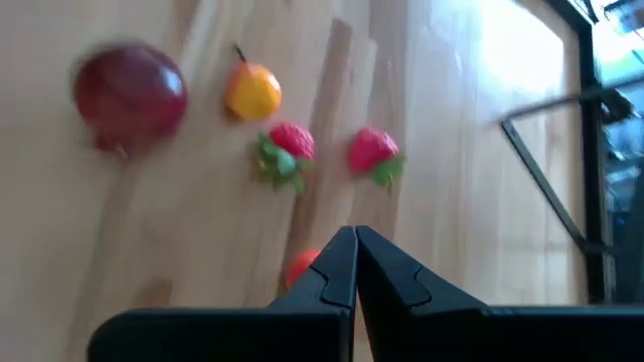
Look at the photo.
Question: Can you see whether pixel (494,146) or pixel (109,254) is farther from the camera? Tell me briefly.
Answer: Pixel (494,146) lies farther out.

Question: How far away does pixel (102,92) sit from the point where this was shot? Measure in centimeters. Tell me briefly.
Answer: The depth is 13.2 cm.

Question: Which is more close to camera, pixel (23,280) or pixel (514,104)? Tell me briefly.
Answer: Going with pixel (23,280).

